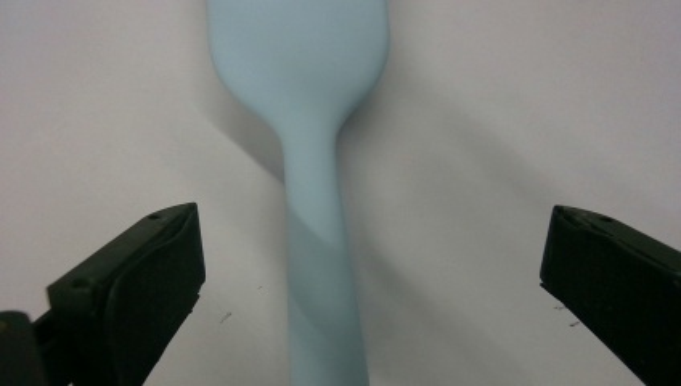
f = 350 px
- the handle located at (322, 242) depth from viewpoint (inches): 5.1
- straight-line distance the handle located at (322, 242) to the spot at (482, 156) (inches): 3.5
- the spot at (126, 338) camera depth (inches): 2.4
- the spot at (61, 29) to the spot at (508, 362) dist (inches): 10.4
- camera depth of the spot at (227, 41) (inches): 5.2
- further back: the spot at (156, 290) or the spot at (508, 362): spot at (508, 362)
- the spot at (482, 156) depth estimate (inches): 6.5
- dist the spot at (265, 254) to the spot at (126, 338) (inches): 3.8
